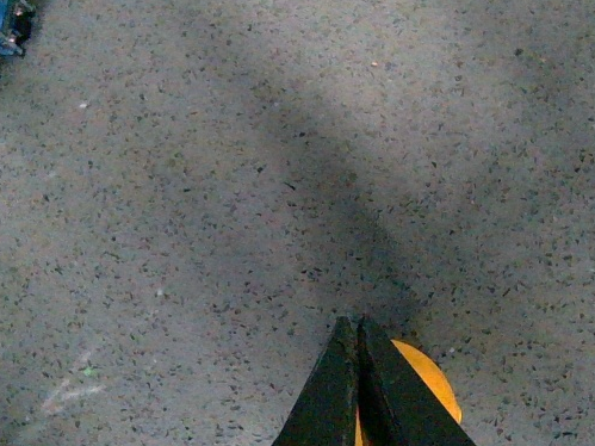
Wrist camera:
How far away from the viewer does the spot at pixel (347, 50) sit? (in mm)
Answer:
That's 208mm.
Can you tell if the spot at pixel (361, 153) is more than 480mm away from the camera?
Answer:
no
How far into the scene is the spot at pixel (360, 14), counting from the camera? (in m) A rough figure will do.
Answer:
I'd say 0.21m.
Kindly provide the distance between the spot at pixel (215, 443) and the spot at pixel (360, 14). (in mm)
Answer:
I'd say 190mm.
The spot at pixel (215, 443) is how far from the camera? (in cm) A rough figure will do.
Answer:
Roughly 18cm from the viewpoint.
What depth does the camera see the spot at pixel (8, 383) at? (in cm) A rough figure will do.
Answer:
It's about 21cm away.
